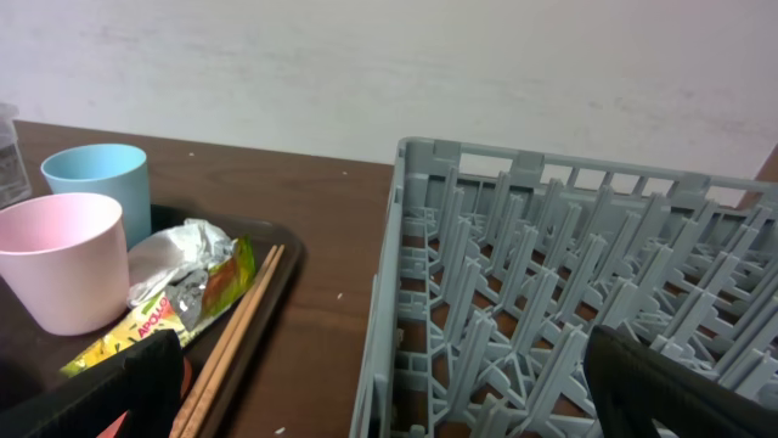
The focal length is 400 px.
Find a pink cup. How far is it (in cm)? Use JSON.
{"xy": [82, 278], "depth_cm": 24.8}
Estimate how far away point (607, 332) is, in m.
0.08
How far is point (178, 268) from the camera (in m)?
0.32
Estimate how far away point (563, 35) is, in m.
0.51
